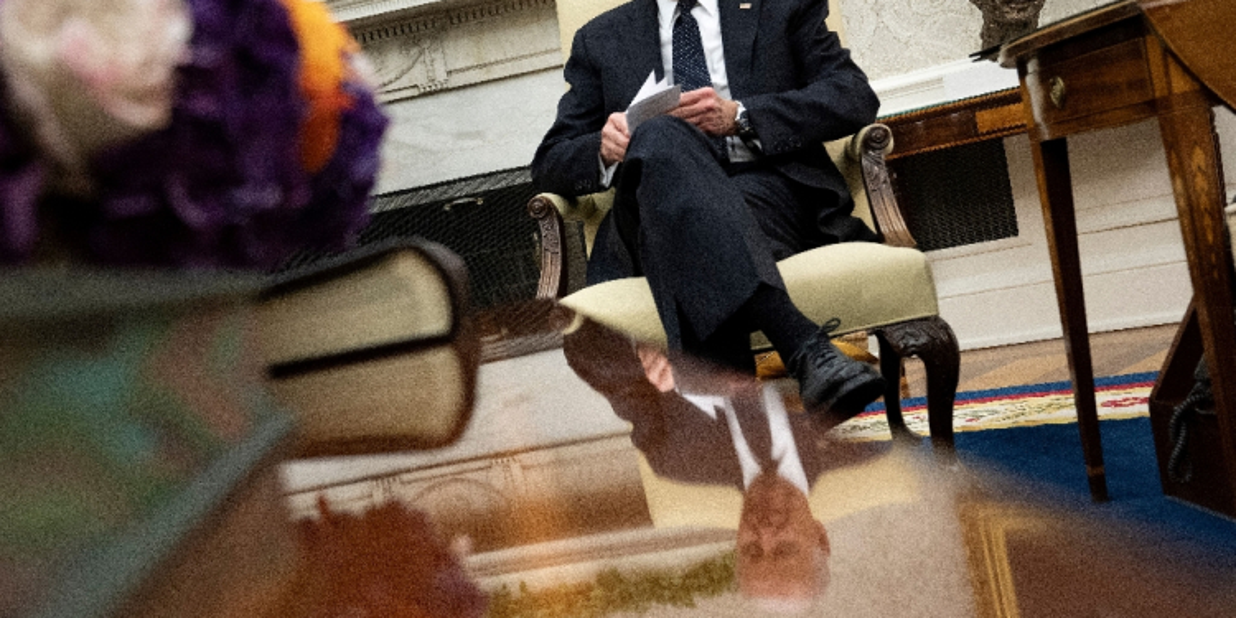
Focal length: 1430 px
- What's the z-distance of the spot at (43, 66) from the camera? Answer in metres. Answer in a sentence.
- The distance from the camera to the spot at (43, 66) comes out to 1.03 meters.
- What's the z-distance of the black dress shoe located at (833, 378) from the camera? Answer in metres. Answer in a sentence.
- The distance from the camera to the black dress shoe located at (833, 378) comes out to 2.21 meters.
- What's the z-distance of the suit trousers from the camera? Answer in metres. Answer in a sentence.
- The distance from the camera to the suit trousers comes out to 2.60 meters.
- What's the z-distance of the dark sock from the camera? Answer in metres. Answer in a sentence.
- The distance from the camera to the dark sock comes out to 2.49 meters.
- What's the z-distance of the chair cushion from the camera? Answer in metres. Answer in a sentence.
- The distance from the camera to the chair cushion comes out to 2.66 meters.
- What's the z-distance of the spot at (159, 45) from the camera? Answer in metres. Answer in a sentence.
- The distance from the camera to the spot at (159, 45) comes out to 1.05 meters.
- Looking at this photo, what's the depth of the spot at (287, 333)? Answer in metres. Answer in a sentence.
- By my estimate, the spot at (287, 333) is 1.25 meters from the camera.
